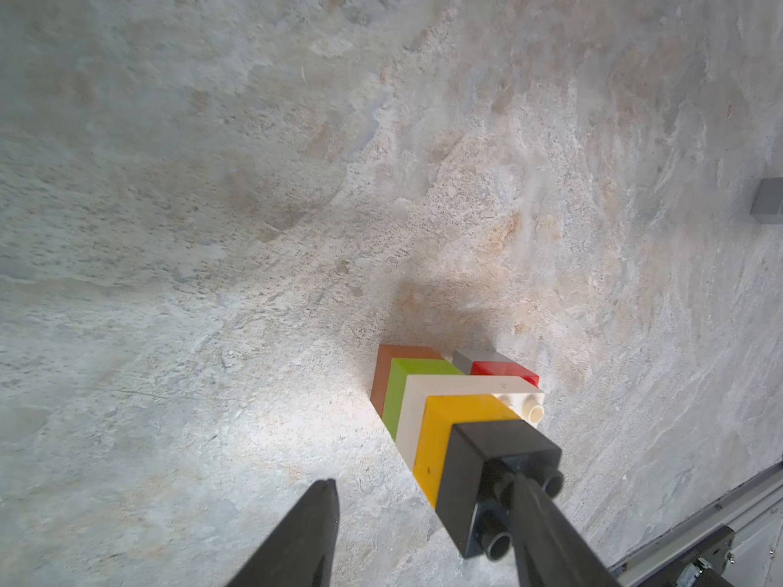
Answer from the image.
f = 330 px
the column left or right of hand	right
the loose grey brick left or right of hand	right
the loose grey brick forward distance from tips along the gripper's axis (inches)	9
